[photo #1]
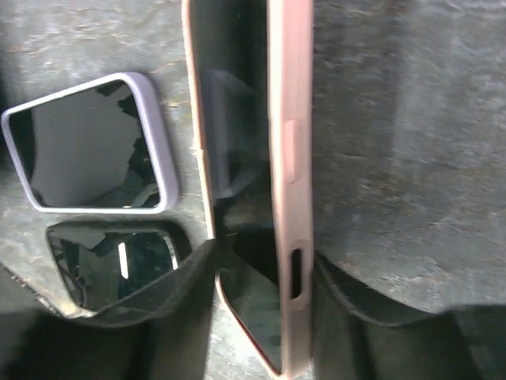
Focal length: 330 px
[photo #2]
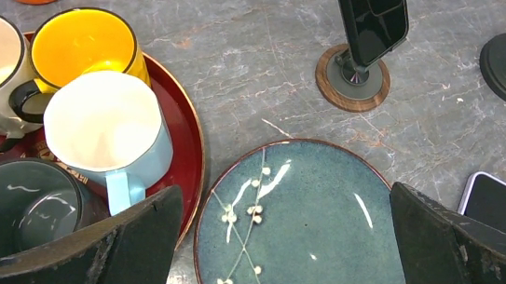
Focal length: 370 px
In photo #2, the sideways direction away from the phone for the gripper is left.
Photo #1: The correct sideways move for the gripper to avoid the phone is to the right.
